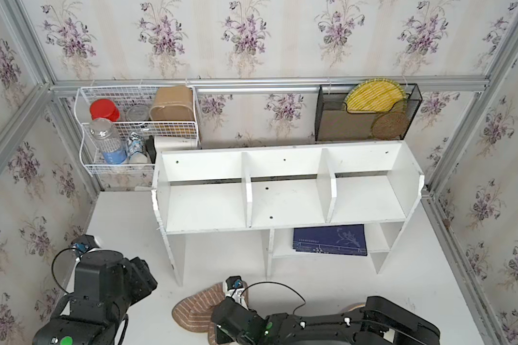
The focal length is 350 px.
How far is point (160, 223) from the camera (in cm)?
76.8
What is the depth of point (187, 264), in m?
1.04
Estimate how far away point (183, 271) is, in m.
1.02
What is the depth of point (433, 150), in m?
1.18
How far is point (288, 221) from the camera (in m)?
0.81
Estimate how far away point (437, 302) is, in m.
0.96
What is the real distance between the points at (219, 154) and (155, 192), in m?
0.18
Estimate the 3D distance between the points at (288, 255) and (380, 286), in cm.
29.0
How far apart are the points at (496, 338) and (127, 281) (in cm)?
93.4
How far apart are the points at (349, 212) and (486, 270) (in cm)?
52.1
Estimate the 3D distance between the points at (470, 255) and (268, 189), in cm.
69.9
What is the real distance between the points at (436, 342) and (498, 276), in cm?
63.4
